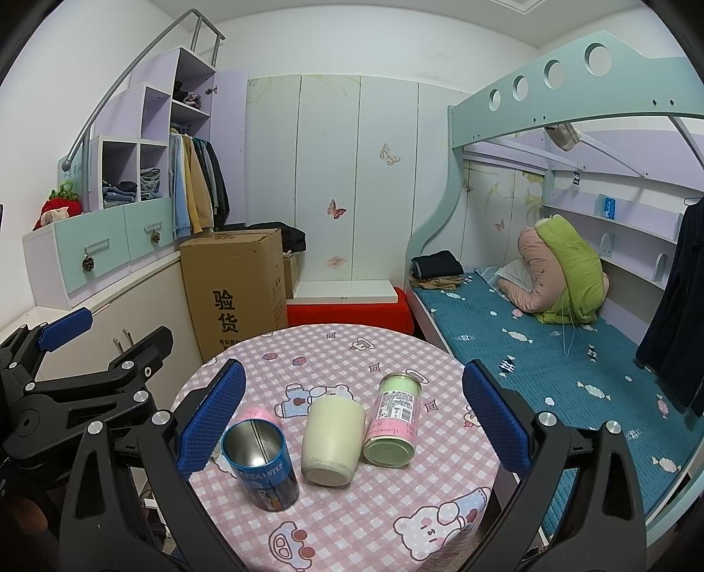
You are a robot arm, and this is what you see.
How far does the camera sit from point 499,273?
approx. 1.59 m
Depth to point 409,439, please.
approx. 0.28 m
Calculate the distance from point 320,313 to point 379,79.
approx. 1.59 m
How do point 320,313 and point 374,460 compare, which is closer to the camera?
point 374,460
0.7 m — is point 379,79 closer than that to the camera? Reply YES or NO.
NO
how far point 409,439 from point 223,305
approx. 1.12 m
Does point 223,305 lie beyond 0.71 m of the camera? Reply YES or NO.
YES
